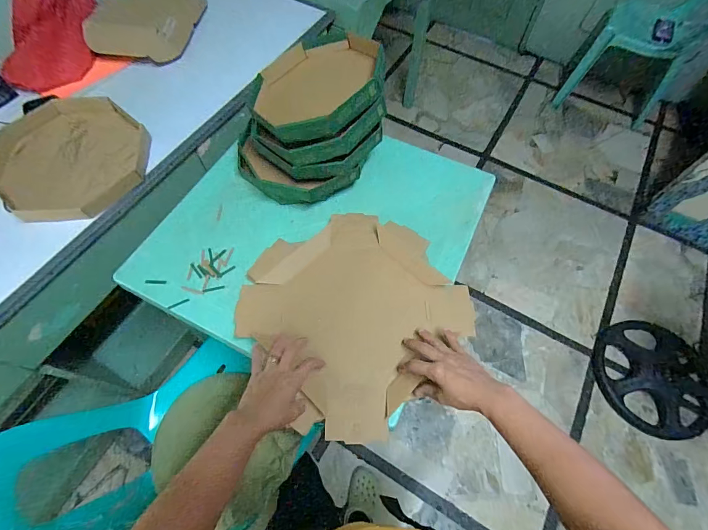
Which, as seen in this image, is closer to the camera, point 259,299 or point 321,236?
point 259,299

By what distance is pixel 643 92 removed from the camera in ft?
6.253

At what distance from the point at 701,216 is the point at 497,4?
165.5cm

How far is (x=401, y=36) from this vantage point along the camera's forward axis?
1865mm

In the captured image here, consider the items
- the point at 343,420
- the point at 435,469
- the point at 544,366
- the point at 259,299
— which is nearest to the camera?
the point at 343,420

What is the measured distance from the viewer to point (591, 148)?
186.0 centimetres

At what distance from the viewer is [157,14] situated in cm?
91.9

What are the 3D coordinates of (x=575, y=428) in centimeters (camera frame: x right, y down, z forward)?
(75.8, 56.2, 121.6)

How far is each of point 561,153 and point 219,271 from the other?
1866 millimetres

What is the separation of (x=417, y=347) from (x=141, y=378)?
102.1cm

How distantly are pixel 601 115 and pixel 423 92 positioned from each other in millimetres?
968

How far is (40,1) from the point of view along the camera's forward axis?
867 mm

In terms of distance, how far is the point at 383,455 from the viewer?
1181 mm

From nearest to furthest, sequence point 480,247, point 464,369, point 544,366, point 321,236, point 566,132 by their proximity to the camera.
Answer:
point 464,369 < point 321,236 < point 544,366 < point 480,247 < point 566,132

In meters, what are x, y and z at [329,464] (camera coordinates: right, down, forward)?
(-0.078, 0.636, 1.131)

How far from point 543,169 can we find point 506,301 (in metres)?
0.804

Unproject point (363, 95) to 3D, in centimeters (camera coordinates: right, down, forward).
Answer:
(1.7, -29.9, 62.5)

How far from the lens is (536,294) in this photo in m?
1.456

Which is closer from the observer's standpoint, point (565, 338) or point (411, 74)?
point (565, 338)

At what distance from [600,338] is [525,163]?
917 millimetres

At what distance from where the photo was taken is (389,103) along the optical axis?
6.361 ft

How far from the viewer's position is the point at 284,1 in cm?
110.1

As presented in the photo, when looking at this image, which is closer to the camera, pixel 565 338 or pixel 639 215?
pixel 565 338
